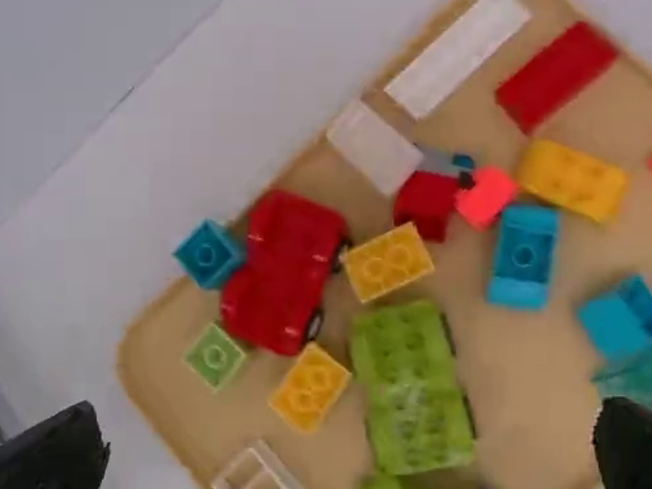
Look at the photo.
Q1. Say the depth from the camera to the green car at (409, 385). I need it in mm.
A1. around 296 millimeters

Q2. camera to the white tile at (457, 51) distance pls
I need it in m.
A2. around 0.32 meters

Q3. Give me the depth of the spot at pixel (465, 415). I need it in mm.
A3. around 290 millimeters

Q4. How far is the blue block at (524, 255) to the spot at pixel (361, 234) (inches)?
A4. around 4 inches

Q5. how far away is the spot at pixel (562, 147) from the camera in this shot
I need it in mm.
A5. around 290 millimeters

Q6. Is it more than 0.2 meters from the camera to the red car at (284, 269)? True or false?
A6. true

